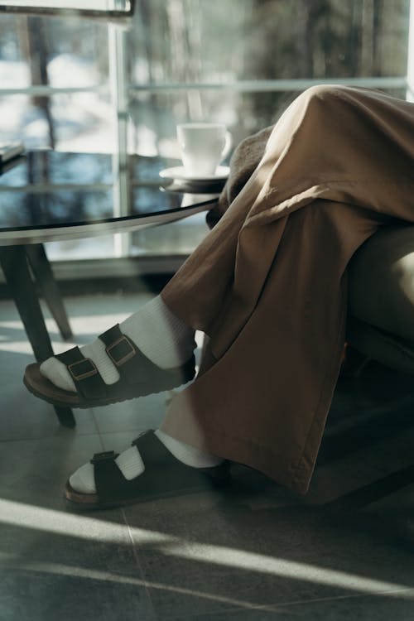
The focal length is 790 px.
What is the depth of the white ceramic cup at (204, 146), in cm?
156.5
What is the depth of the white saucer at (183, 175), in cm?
157.3
